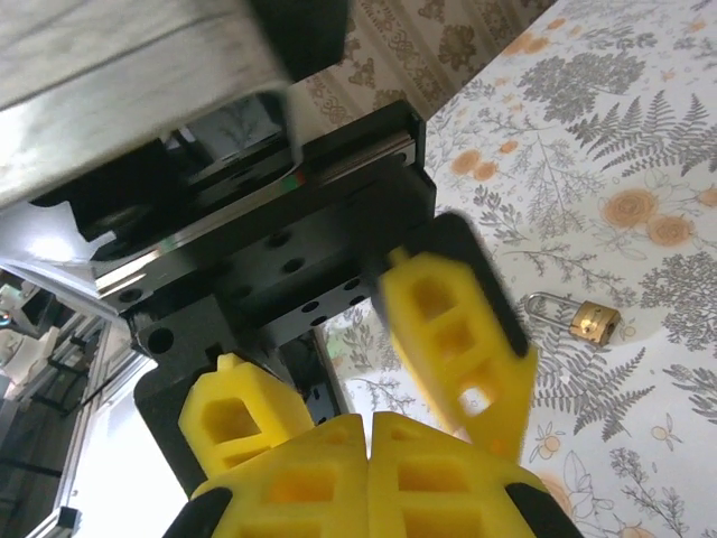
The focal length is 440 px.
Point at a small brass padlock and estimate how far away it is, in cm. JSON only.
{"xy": [594, 324], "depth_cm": 32.4}
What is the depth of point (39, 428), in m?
2.778
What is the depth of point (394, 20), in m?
0.644
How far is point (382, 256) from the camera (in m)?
0.104
